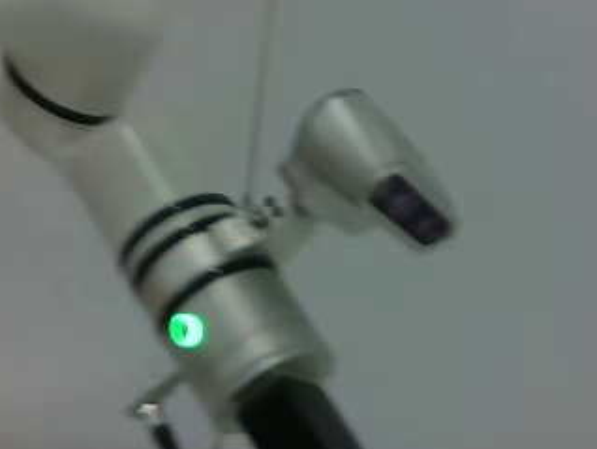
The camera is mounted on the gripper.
The spot at pixel 295,29 lies at roughly 71cm from the camera.
Going straight from the spot at pixel 483,434 to the spot at pixel 522,132 covers 21cm.
The camera is separated from the spot at pixel 490,46 by 73cm.
The spot at pixel 425,123 and the spot at pixel 295,29 are 10cm apart.
Between the spot at pixel 490,46 and the spot at pixel 477,271, the distance is 15cm.
The depth of the spot at pixel 477,271 is 75cm.
